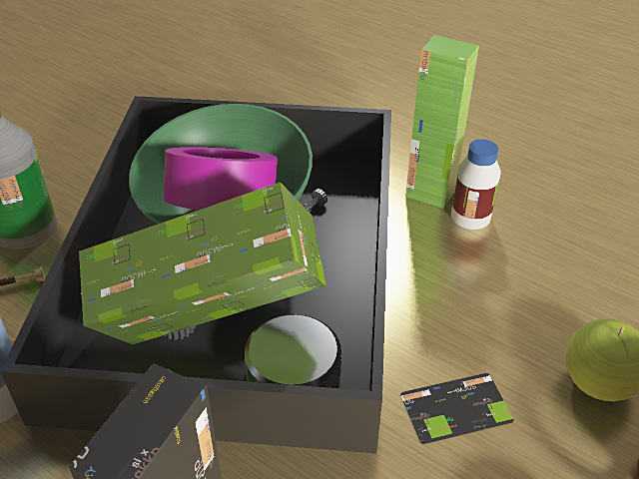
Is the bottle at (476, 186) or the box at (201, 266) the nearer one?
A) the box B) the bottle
A) the box
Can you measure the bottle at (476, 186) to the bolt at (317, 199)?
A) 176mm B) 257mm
A) 176mm
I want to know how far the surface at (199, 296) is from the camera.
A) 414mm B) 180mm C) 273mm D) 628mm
D) 628mm
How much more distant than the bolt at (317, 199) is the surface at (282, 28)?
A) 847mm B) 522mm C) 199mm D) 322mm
D) 322mm
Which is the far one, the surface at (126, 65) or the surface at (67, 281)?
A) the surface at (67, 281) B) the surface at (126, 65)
B) the surface at (126, 65)
